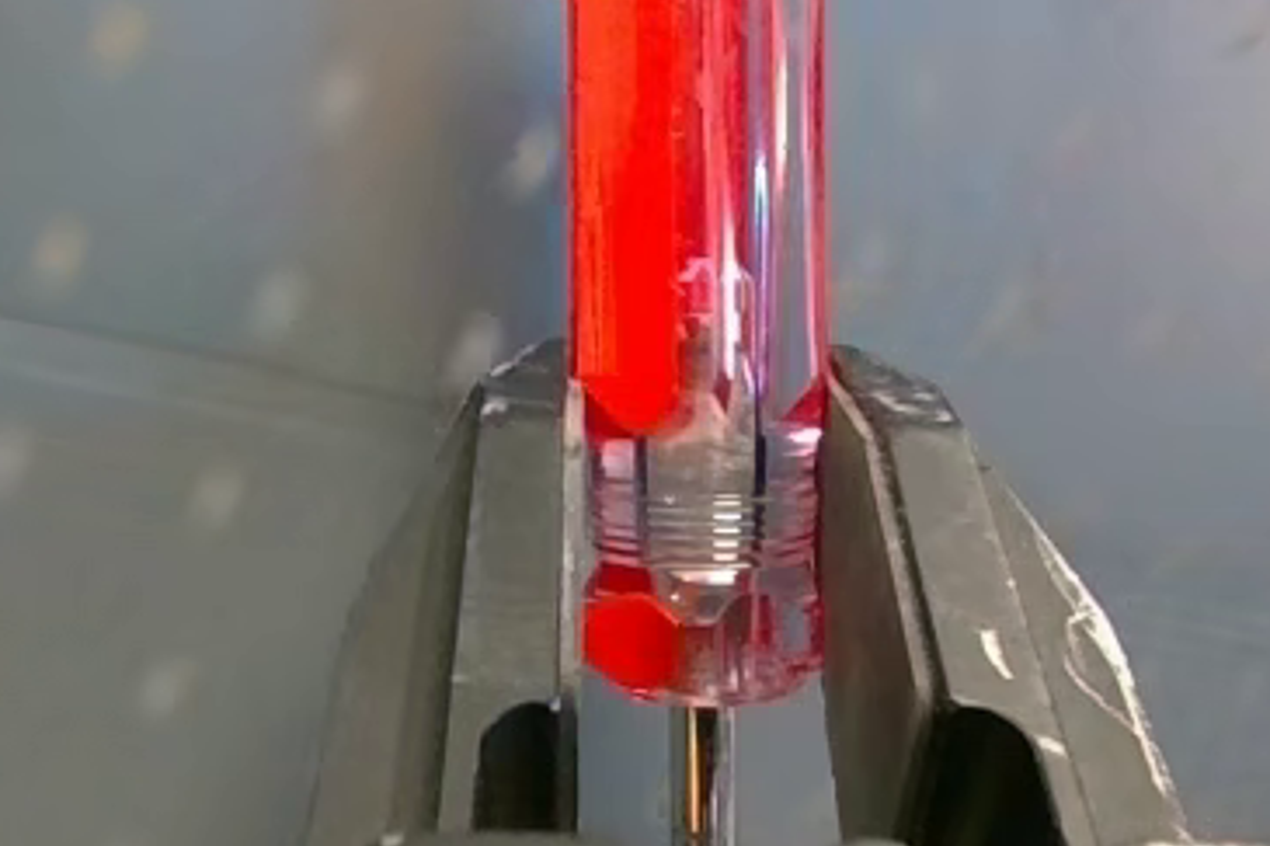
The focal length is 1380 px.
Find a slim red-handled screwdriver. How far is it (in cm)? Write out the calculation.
Pixel: (694, 109)
Endpoints: (568, 177), (826, 177)
Apparent span = 826 - 568 = 258 px
Actual span ≈ 2.2 cm
Depth = focal length * actual span / apparent span = 1380 * 2.2 / 258 = 11.8 cm
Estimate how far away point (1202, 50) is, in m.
0.199
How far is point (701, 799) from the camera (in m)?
0.118
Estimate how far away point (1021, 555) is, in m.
0.091
